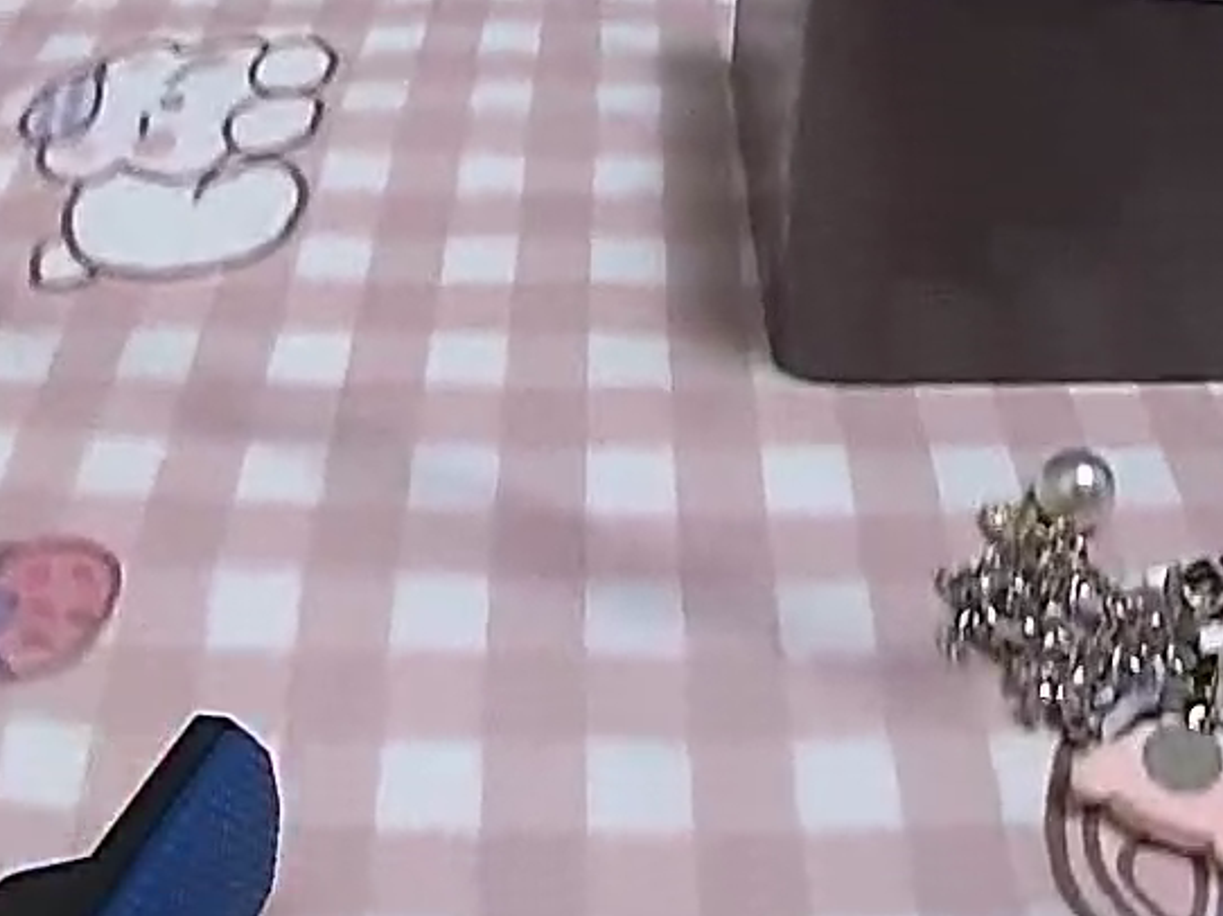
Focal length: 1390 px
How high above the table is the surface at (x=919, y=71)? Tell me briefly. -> It's 0.054 m up.
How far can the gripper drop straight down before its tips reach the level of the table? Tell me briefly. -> The tips are 0.027 m up.
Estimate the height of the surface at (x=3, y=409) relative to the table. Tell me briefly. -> It's 0.000 m up.
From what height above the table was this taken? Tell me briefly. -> The camera is at 0.140 m.
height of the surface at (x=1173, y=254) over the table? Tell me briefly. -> Its height is 0.025 m.
